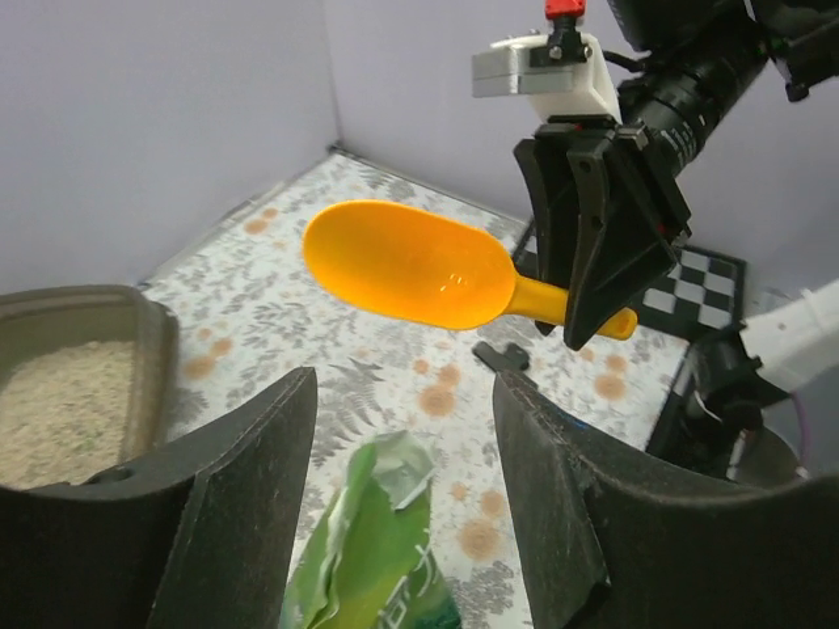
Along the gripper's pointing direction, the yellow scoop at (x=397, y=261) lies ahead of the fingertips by 11.9 centimeters.
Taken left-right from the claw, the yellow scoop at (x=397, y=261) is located 0.5 centimeters to the left.
